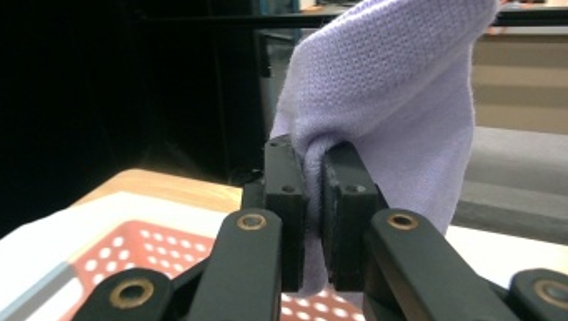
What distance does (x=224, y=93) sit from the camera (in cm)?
138.4

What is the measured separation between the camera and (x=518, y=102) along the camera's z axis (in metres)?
1.241

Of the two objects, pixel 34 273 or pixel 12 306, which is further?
pixel 34 273

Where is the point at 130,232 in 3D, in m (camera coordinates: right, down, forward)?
(-0.139, 0.065, 0.327)

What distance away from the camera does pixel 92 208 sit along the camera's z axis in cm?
48.8

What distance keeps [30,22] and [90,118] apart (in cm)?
35.1

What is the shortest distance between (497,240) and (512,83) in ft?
3.410

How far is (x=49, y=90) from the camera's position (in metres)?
1.078

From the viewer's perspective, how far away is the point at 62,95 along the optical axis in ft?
3.684

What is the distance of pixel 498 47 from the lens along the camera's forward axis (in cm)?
118.4

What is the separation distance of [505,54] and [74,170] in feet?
4.881

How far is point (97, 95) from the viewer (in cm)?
127.1

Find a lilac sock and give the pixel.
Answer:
[390,74]

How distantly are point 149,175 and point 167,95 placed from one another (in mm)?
891

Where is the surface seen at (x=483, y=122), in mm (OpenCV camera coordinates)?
(722, -139, 1312)

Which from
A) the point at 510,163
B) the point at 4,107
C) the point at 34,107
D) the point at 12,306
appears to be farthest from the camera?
the point at 510,163

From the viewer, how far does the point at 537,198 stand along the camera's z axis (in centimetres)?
150.3

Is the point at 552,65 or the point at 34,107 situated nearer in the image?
the point at 34,107
